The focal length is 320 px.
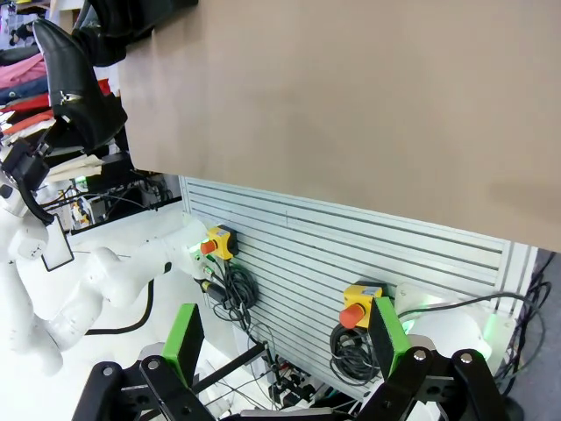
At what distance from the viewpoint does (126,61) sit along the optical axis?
0.83m

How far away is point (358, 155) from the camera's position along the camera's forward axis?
40.8 centimetres

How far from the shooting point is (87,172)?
6.028 feet

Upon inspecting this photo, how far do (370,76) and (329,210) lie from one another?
0.34 metres

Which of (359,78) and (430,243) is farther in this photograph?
(430,243)

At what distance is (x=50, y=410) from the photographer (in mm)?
933

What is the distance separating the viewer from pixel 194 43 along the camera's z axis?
572 millimetres

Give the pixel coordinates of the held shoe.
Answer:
(79, 87)

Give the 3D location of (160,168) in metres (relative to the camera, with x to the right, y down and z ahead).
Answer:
(-0.336, -0.133, 0.846)

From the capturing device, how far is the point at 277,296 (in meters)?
0.88

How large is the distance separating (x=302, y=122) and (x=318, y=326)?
547 millimetres

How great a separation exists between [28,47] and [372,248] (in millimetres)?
2200

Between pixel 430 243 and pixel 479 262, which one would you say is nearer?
pixel 479 262

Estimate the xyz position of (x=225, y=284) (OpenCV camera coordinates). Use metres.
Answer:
(-0.178, 0.221, 1.007)

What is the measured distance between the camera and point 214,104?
588 mm

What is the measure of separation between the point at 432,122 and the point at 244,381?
3.500 feet

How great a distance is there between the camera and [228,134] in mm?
584
